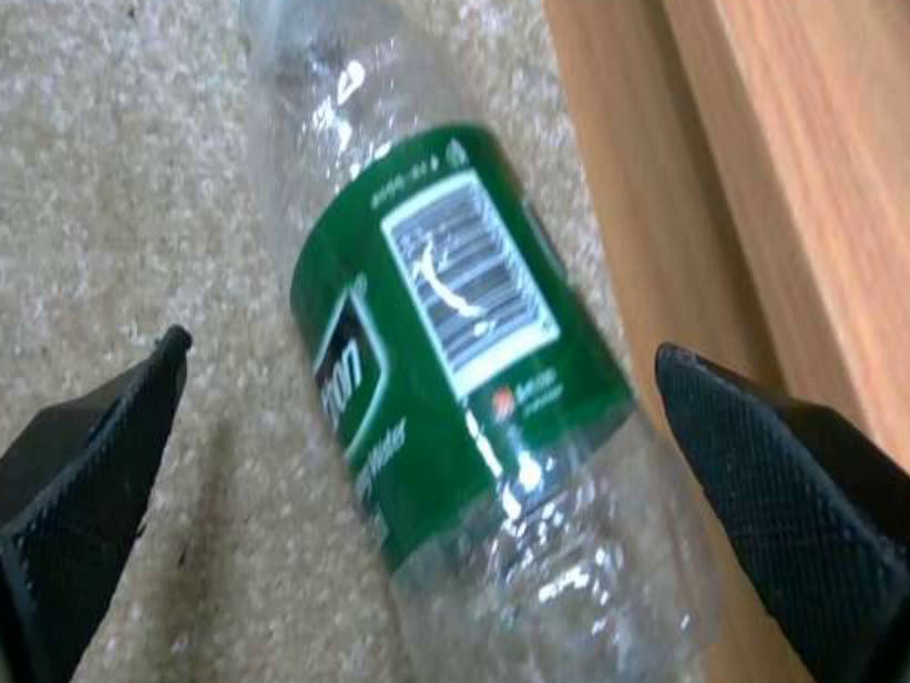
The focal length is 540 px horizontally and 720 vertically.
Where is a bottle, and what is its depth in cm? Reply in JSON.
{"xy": [523, 499], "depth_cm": 9.1}
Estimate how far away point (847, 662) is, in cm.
7.3
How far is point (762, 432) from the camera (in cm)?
8.9
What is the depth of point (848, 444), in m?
0.082
